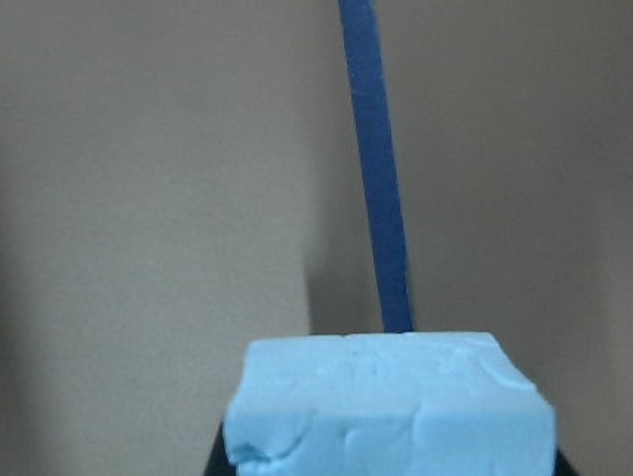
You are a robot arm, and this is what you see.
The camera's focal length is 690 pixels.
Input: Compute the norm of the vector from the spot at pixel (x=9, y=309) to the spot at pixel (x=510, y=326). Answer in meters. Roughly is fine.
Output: 0.15 m
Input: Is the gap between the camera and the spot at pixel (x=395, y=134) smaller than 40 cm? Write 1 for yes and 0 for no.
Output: 1
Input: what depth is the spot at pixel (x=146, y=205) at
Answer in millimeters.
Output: 207 mm
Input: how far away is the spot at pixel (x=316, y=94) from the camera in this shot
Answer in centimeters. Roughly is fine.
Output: 20 cm
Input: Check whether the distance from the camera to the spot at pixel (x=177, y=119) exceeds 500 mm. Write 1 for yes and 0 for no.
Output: 0
